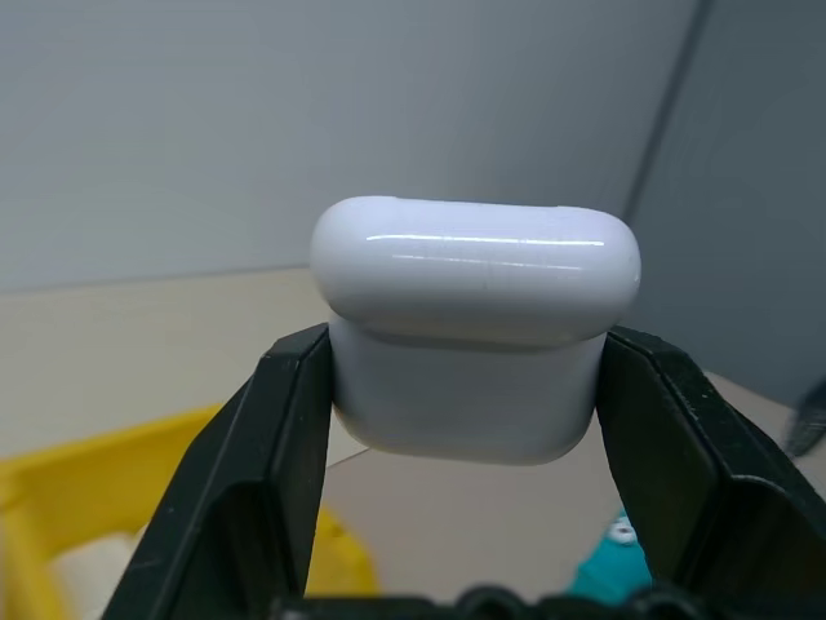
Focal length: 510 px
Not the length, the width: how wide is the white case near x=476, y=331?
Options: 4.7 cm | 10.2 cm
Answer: 4.7 cm
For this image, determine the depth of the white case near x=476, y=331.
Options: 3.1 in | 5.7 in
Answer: 3.1 in
